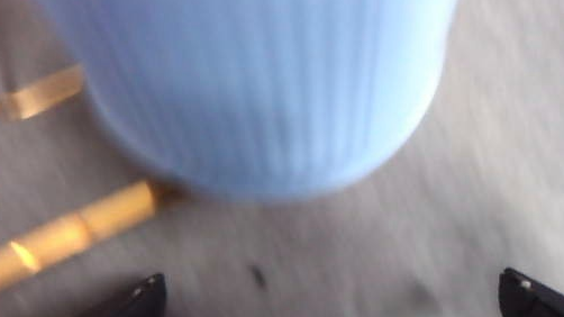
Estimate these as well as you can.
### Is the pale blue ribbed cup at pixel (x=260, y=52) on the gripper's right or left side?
left

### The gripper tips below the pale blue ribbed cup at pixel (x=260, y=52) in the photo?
yes

